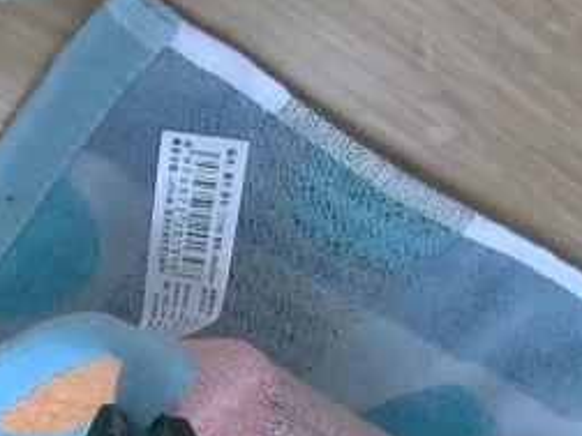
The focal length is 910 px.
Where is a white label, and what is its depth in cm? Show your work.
Pixel: (202, 171)
Opposite edges: (151, 231), (234, 241)
Size in the image = sqrt((234 - 151)^2 + (241 - 231)^2) = 84 px
True size: about 2.0 cm
Distance from the camera = focal length * true size / size in the image = 910 * 2.0 / 84 = 21.7 cm
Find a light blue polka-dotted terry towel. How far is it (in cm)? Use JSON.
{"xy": [398, 379], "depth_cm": 25.1}
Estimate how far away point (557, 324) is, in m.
0.24
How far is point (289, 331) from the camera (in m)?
0.24
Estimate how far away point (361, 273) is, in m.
0.23
